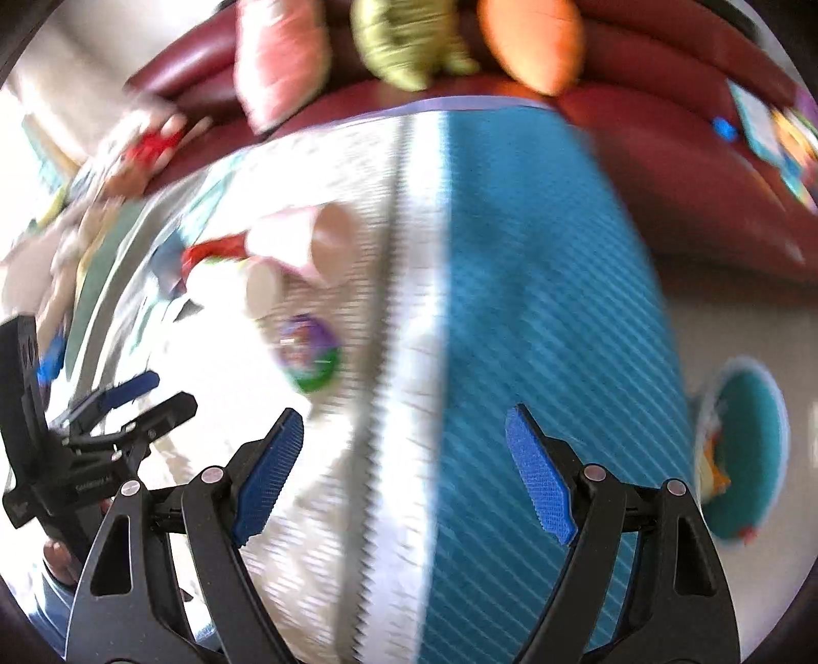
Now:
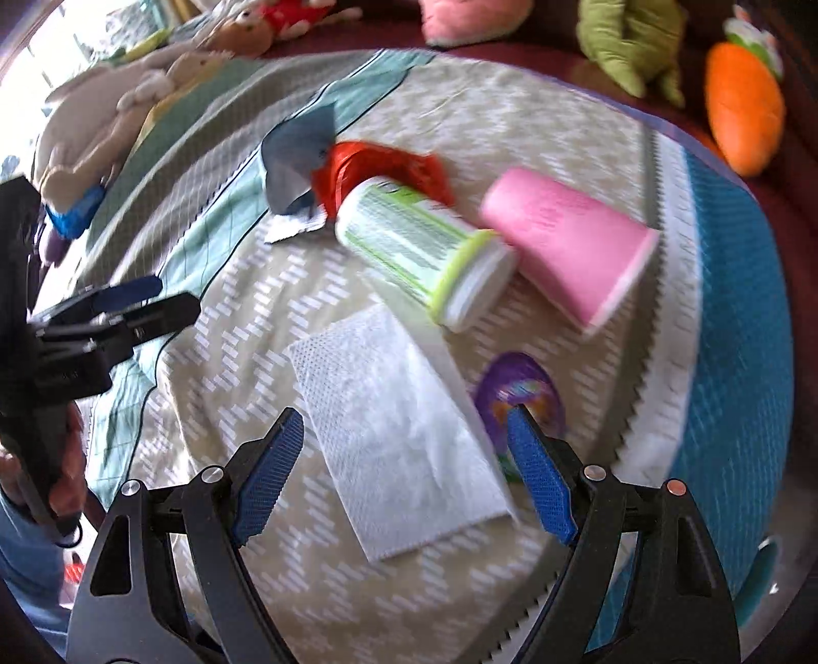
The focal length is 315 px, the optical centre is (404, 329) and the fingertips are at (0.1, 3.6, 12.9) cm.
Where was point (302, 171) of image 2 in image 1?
[174, 272]
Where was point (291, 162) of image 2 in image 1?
[167, 269]
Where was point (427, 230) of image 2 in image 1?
[228, 274]
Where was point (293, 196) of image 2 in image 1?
[171, 288]
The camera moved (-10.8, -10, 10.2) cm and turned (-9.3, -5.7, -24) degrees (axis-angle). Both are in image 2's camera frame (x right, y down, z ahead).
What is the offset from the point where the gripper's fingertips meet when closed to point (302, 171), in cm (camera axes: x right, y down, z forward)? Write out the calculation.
In image 1: (174, 272)
Lens distortion: too large to triangulate
Depth by eye ≈ 18.0 cm
Right of the camera ≈ -6.7 cm
Down from the camera ≈ -10.4 cm
From the fingertips = (right, down, depth) - fingertips = (-6.7, -10.4, 18.0) - (0.1, 3.6, 12.9) = (-6.8, -14.0, 5.1) cm
Would the fingertips close on that exact spot? no
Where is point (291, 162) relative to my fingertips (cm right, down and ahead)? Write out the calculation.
In image 1: (167, 269)
Lens distortion: too large to triangulate
Depth by eye ≈ 17.8 cm
Right of the camera ≈ -7.5 cm
Down from the camera ≈ -11.1 cm
From the fingertips = (right, down, depth) - fingertips = (-7.5, -11.1, 17.8) - (0.1, 3.6, 12.9) = (-7.6, -14.7, 4.9) cm
Would the fingertips close on that exact spot? no
